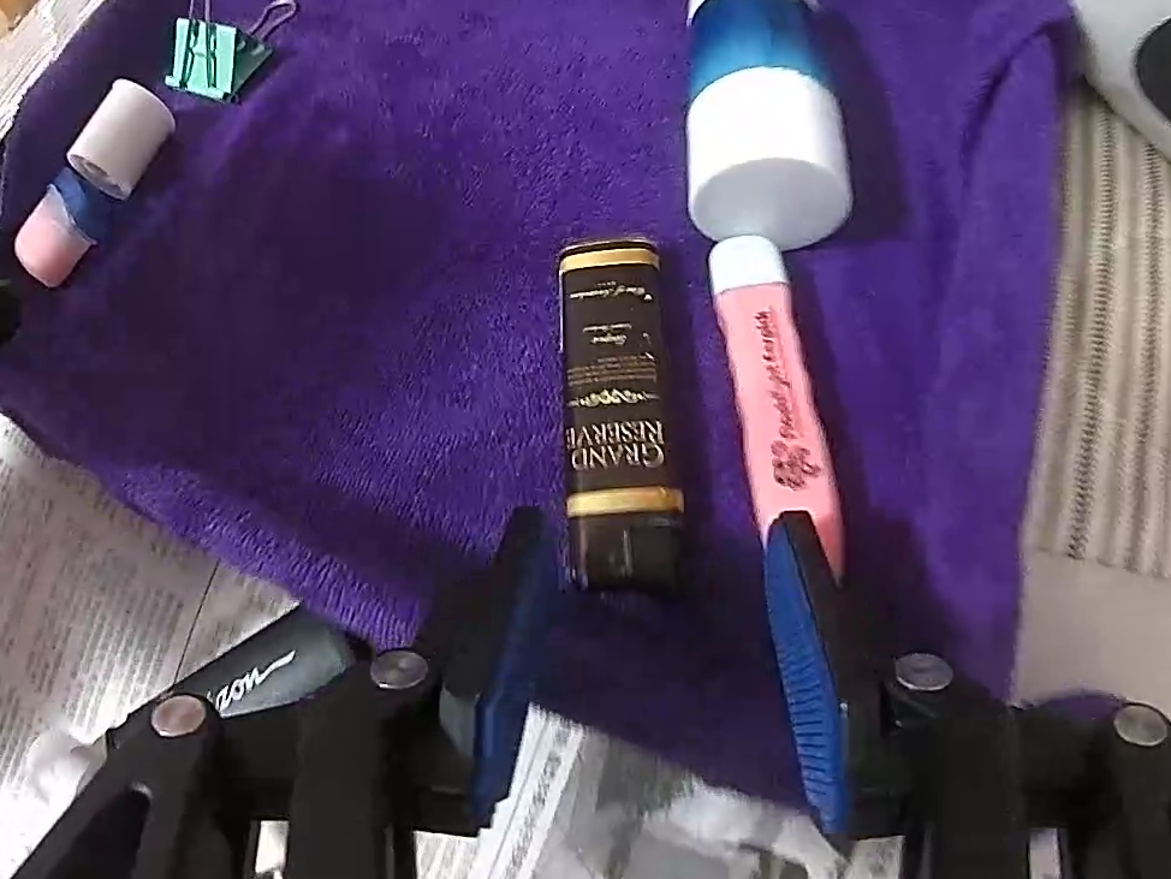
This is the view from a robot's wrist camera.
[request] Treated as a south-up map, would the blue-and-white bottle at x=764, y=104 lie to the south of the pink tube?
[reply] yes
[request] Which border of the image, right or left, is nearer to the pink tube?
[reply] right
